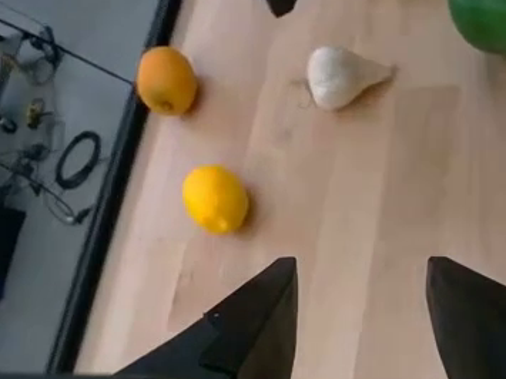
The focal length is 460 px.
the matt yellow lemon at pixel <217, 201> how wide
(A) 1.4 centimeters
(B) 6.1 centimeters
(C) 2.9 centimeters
(B)
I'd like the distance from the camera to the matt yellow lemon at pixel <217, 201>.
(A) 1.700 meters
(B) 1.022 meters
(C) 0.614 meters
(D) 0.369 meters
(D)
